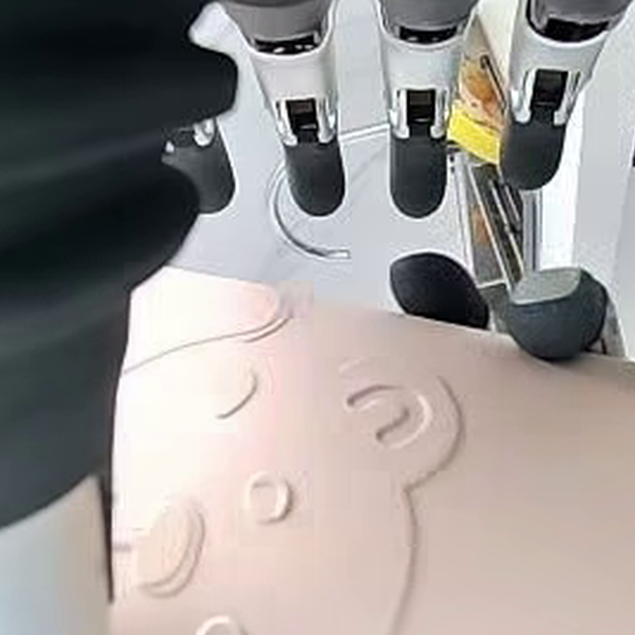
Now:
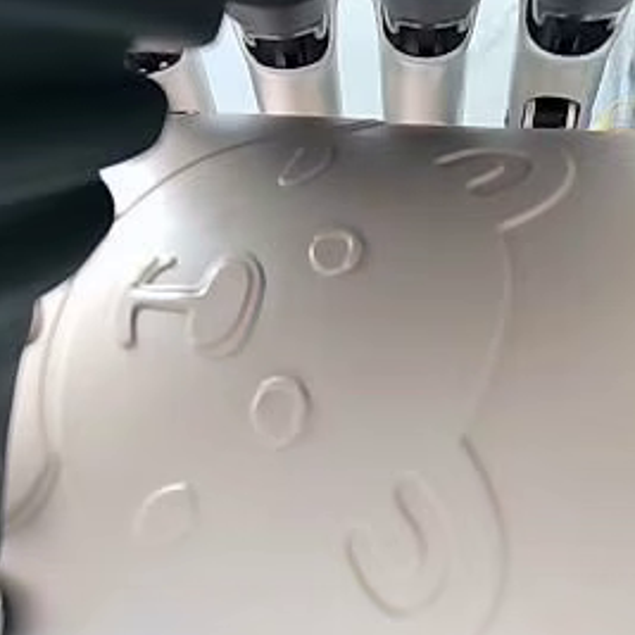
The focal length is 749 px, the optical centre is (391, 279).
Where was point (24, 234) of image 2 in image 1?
on the gripper
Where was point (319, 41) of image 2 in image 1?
on the gripper
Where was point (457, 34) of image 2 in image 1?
on the gripper
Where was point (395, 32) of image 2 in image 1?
on the gripper
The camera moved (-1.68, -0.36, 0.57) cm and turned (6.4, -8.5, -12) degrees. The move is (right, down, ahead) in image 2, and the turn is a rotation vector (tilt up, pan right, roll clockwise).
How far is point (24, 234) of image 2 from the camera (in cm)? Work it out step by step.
In image 1: it moves with the camera, so can't triangulate
Depth by eye: about 5.9 cm
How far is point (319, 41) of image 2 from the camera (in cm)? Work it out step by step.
In image 1: it moves with the camera, so can't triangulate
Depth by eye: about 13.2 cm
